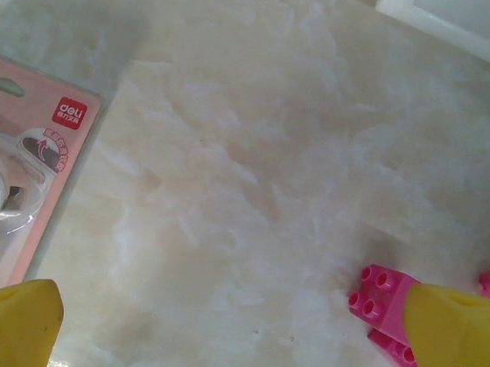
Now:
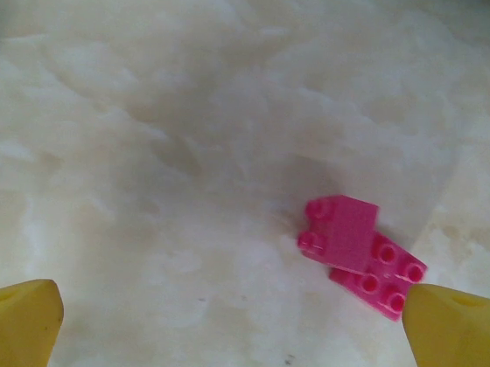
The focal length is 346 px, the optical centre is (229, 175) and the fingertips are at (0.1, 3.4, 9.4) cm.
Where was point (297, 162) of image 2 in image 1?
[363, 229]
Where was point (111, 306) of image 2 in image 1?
[177, 321]
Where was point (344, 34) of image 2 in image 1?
[426, 124]
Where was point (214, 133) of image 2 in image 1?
[297, 186]
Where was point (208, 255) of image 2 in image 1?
[270, 294]
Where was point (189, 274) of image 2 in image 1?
[250, 307]
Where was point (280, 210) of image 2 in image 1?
[339, 268]
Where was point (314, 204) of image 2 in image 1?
[368, 269]
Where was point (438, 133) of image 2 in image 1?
[486, 229]
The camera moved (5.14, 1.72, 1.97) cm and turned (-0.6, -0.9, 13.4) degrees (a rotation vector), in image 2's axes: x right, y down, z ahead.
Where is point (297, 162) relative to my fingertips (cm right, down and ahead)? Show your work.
In image 1: (363, 229)
Lens distortion: small
With the camera's turn undone = (363, 229) rotated by (0.6, 0.9, -13.4) degrees = (378, 192)
Disparity in x = 378 - 297 = 81 px
Pixels from centre = 378 - 229 = 149 px
Depth = (focal length * move right - pixels from centre * move ahead) / disparity = (346 * 5.14 - 149 * 1.97) / 81 = (1778.44 - 293.53) / 81 = 1484.91 / 81 = 18.3 cm
Right of the camera = (x - centre x) * depth / focal length = (297 - 229) * 18.3 / 346 = 3.6 cm
Down from the camera = (y - centre y) * depth / focal length = (162 - 175) * 18.3 / 346 = -0.7 cm
Offset = (right, down, depth) - fingertips = (3.6, -0.7, 18.3) - (0.1, 3.4, 9.4) = (3.5, -4.1, 8.9) cm
Would closing now pinch that exact spot? no
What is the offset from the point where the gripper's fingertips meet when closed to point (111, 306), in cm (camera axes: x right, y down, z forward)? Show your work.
In image 1: (177, 321)
Lens distortion: small
With the camera's turn undone = (177, 321) rotated by (0.6, 0.9, -13.4) degrees = (217, 324)
Disparity in x = 217 - 111 = 106 px
Pixels from centre = 217 - 229 = -12 px
Depth = (focal length * move right - pixels from centre * move ahead) / disparity = (346 * 5.14 - (-12) * 1.97) / 106 = (1778.44 - (-23.64)) / 106 = 1802.08 / 106 = 17.0 cm
Right of the camera = (x - centre x) * depth / focal length = (111 - 229) * 17.0 / 346 = -5.8 cm
Down from the camera = (y - centre y) * depth / focal length = (306 - 175) * 17.0 / 346 = 6.4 cm
Offset = (right, down, depth) - fingertips = (-5.8, 6.4, 17.0) - (0.1, 3.4, 9.4) = (-5.9, 3.0, 7.6) cm
Would closing now pinch that exact spot? no
